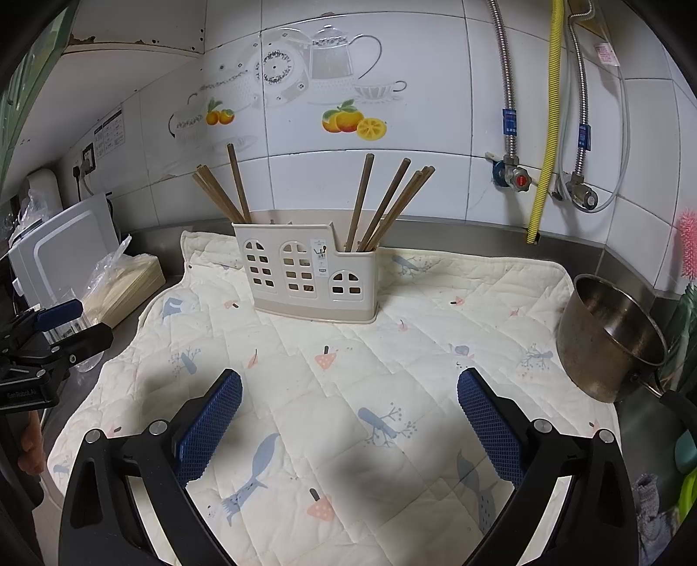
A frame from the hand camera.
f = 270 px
How far into the scene is the cream utensil holder @ (x=310, y=272), counting from the camera? (in cm) Round it.

From the lens, the cream utensil holder @ (x=310, y=272) is about 34 centimetres away.

Tell me how far it is between the quilted mat @ (x=331, y=392) and the cream utensil holder @ (x=310, y=272). (in cm) Round it.

From the quilted mat @ (x=331, y=392) to the cream utensil holder @ (x=310, y=272) it is 15 centimetres.

Is the spot at (x=457, y=491) or the quilted mat @ (x=331, y=392) the nearer one?

Between the quilted mat @ (x=331, y=392) and the spot at (x=457, y=491), the nearer to the camera turns out to be the spot at (x=457, y=491).

distance from camera to the spot at (x=516, y=209)? (in cm) Round it.

Along the camera's viewing axis, the spot at (x=516, y=209) is 36 centimetres out.

Out of the spot at (x=483, y=87) and the spot at (x=231, y=106), which is closer in?

Of the spot at (x=483, y=87) and the spot at (x=231, y=106), nearest the camera position is the spot at (x=483, y=87).

